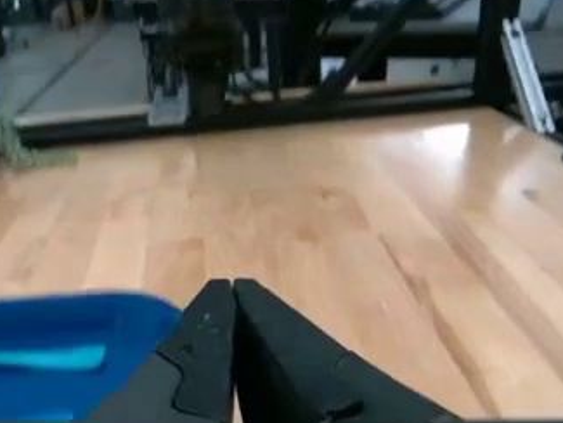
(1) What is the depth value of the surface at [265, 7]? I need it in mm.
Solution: Somewhere near 561 millimeters.
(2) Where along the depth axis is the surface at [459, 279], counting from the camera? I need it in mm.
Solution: About 413 millimeters from the camera.
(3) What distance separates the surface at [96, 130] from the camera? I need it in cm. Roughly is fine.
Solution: Close to 72 centimeters.
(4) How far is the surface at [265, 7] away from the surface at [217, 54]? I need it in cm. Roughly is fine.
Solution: Just about 15 centimeters.
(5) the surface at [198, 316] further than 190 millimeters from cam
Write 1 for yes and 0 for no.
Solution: 0
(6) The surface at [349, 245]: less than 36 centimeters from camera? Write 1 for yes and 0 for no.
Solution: 0
